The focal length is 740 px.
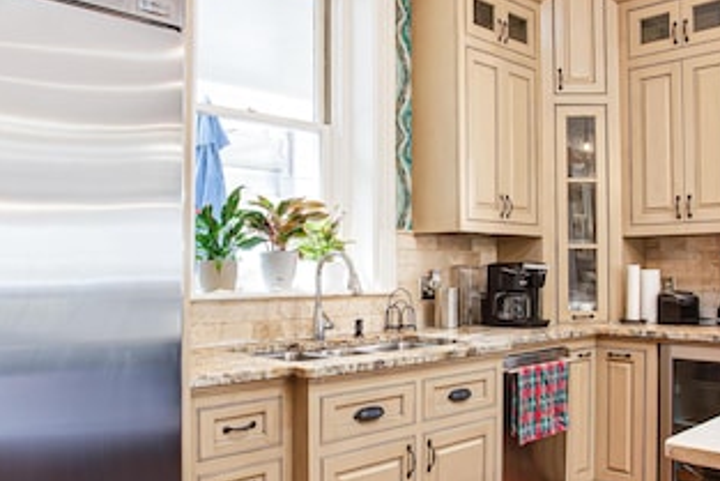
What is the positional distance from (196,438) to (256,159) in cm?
152

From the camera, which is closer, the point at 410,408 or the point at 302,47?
the point at 410,408

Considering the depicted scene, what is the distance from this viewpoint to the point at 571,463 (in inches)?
137

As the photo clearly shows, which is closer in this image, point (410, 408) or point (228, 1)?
point (410, 408)

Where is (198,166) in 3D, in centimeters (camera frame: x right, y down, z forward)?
(-65, -29, 299)

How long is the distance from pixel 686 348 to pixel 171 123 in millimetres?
2624

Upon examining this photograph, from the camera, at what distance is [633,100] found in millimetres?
3967

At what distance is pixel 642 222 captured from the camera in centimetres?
392

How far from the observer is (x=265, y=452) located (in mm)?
2231

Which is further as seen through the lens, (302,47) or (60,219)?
(302,47)

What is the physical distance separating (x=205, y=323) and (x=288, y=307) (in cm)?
41

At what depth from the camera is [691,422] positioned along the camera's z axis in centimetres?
337

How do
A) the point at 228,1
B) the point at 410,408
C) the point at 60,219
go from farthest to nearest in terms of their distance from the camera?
the point at 228,1 → the point at 410,408 → the point at 60,219

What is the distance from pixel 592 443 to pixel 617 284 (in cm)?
84

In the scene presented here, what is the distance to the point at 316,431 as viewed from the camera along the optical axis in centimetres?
229

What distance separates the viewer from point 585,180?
3932mm

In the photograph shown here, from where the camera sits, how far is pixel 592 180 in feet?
12.9

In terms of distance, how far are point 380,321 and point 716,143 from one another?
73.7 inches

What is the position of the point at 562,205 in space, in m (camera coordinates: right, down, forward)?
(1.05, -0.17, 3.89)

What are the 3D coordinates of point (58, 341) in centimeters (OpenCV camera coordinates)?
(-69, 23, 167)

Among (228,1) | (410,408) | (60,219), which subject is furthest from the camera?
(228,1)

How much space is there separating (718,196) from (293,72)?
2.15 metres

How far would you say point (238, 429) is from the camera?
2153 millimetres
